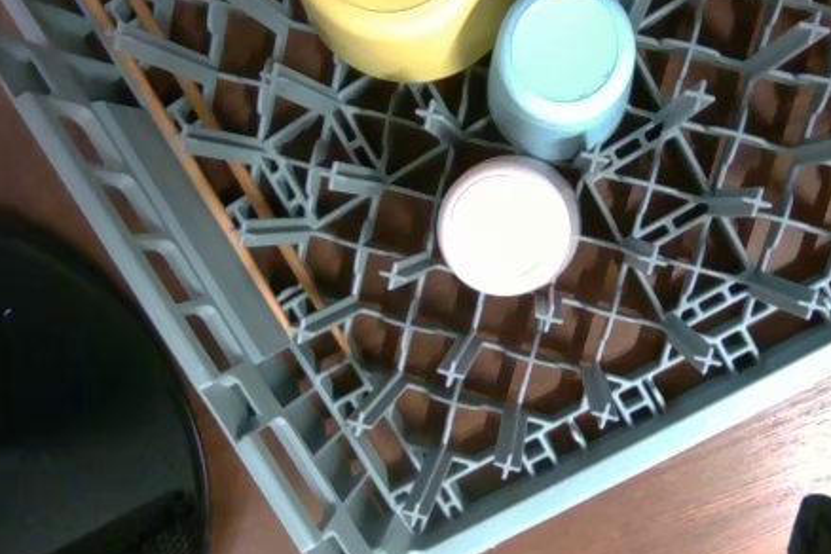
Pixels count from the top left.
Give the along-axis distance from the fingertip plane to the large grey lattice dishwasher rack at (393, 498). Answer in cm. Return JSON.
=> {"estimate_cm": 22.7}
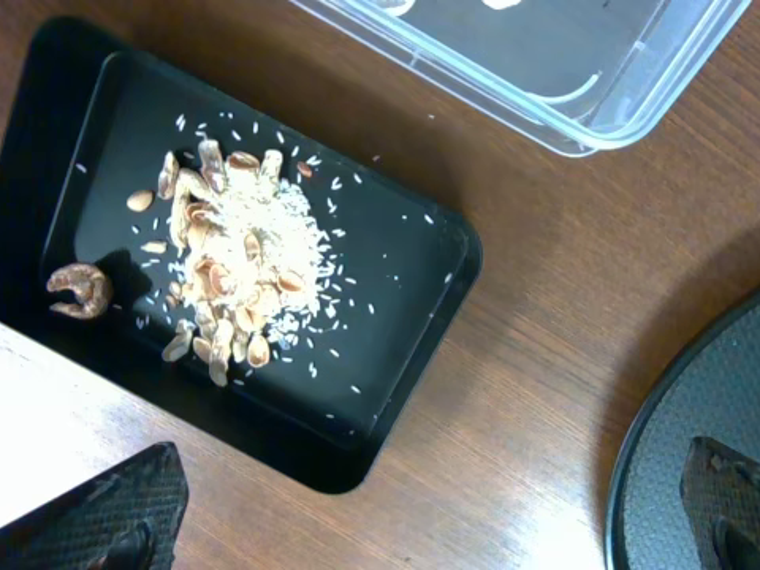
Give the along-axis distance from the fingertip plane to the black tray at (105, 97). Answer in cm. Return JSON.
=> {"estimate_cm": 25.6}
